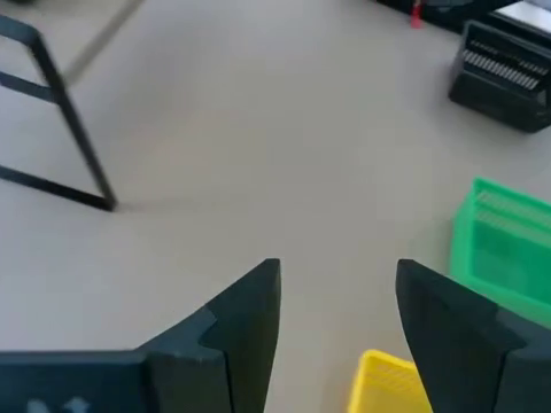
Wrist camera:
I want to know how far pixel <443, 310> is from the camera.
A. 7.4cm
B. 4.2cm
A. 7.4cm
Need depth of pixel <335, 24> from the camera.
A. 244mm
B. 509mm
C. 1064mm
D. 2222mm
B. 509mm
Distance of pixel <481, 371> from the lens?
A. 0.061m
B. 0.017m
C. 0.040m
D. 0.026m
A. 0.061m
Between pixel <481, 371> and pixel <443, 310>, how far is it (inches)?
0.6in
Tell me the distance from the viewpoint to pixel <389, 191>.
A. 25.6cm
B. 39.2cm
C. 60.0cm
B. 39.2cm
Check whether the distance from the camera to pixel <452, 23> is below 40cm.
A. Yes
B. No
B. No
